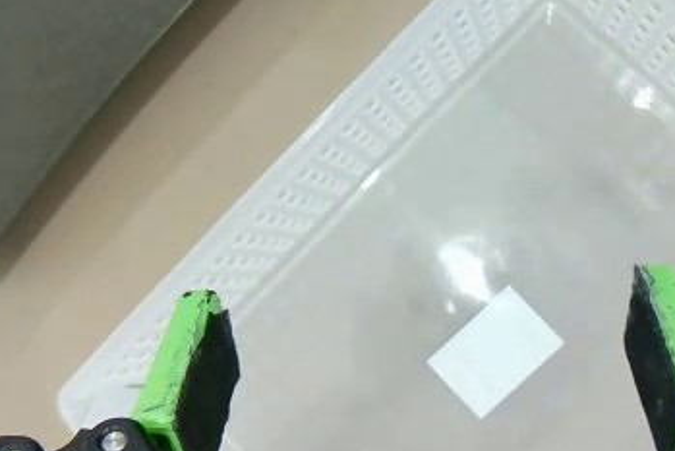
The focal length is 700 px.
The way the small white paper slip must go, vertically in the frame, to land at the tray at (424, 271) is up.
To bring the small white paper slip to the horizontal middle of the image, push it to the left.
